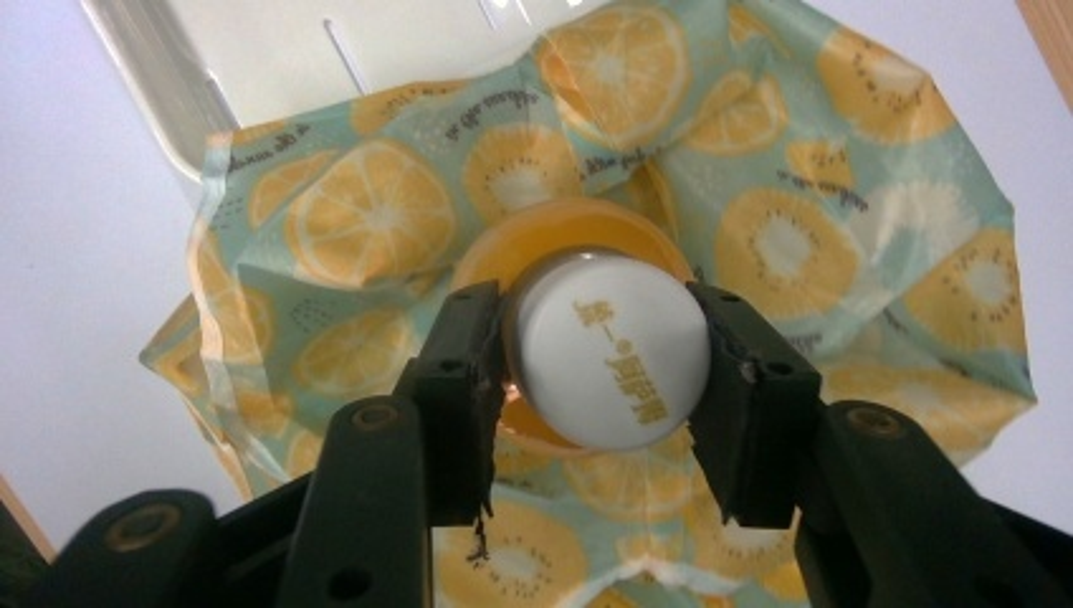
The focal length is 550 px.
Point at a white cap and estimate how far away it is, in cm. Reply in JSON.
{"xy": [608, 348], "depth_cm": 9.0}
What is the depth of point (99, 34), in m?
0.226
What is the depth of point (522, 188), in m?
0.182
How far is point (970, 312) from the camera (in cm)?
16.5
